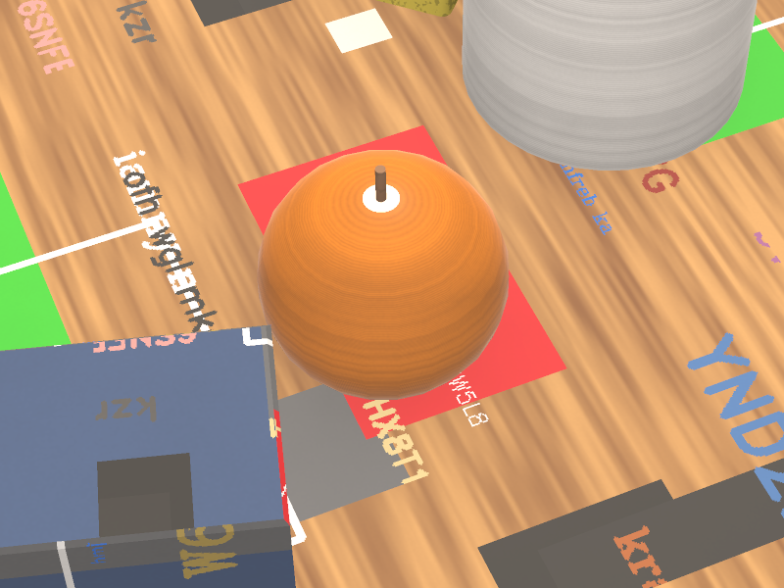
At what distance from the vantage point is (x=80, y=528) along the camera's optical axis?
314mm

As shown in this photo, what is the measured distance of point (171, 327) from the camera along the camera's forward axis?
0.552m

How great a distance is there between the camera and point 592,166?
1.911 feet

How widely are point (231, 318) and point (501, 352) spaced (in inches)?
2.74

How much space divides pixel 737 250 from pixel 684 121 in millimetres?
38

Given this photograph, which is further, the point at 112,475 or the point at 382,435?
the point at 382,435

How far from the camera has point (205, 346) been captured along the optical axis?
1.098 ft

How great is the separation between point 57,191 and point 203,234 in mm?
43

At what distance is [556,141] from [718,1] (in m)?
0.061

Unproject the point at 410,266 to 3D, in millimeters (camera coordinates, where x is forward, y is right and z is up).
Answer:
(497, 4, 6)

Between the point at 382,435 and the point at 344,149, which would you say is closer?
the point at 382,435

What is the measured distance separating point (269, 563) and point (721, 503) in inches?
8.57

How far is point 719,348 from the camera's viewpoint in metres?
0.546

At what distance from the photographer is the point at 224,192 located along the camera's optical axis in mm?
581

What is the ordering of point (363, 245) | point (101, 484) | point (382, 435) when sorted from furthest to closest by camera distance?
point (382, 435)
point (363, 245)
point (101, 484)

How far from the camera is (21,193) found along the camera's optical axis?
1.907 ft

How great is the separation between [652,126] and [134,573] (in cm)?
28.6

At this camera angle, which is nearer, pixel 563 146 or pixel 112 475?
pixel 112 475

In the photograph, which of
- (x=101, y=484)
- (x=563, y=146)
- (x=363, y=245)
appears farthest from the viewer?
(x=563, y=146)

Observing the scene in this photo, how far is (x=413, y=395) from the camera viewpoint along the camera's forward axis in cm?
52.3

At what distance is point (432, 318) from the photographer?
19.67 inches

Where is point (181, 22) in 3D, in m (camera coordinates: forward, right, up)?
(0.621, -0.060, 0.078)

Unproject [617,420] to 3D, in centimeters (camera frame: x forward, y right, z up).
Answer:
(53.2, 5.6, -3.1)
